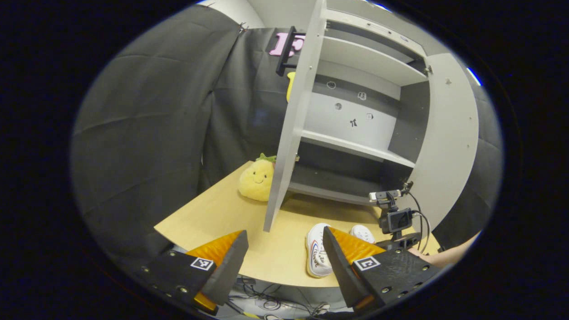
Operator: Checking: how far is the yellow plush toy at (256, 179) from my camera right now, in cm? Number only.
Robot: 50.3
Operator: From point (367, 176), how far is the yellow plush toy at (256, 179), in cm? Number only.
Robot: 56.8
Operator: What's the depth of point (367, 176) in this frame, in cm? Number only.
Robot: 67.7
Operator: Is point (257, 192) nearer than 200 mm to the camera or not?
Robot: no
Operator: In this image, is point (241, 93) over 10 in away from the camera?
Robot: yes
